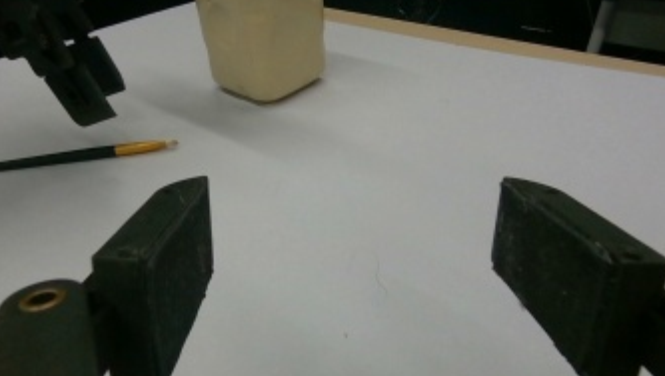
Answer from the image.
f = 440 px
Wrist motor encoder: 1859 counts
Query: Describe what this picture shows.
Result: Two dark gripper jaws reach over a white surface, with a cream-coloured object at the back, a thin dark brush-like object with a gold section on the left, and part of a dark mechanical device at the upper left.
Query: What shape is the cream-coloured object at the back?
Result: Blocky with rounded corners
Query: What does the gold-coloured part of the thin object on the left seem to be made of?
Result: Metal, it seems
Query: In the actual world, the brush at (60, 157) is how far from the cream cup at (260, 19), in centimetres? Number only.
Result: 16.8
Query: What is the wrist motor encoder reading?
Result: 1859 counts
